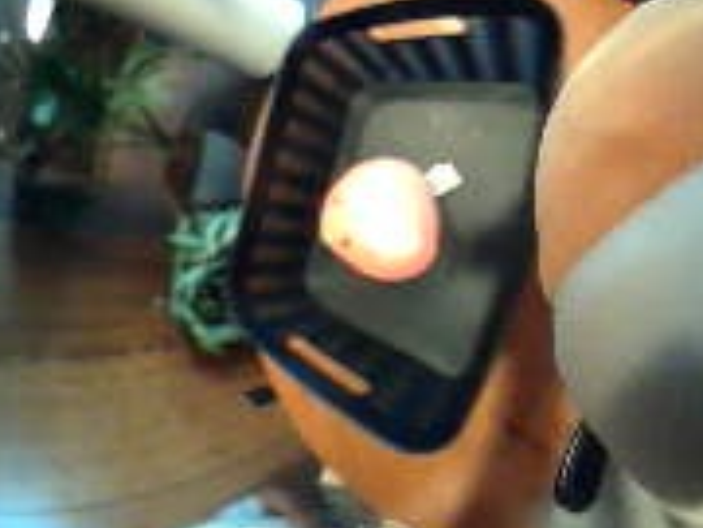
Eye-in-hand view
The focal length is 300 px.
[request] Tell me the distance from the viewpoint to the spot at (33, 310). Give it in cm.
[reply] 79.1 cm
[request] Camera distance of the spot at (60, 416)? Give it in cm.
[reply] 58.7 cm
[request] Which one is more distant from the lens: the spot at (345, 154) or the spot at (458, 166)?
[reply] the spot at (345, 154)
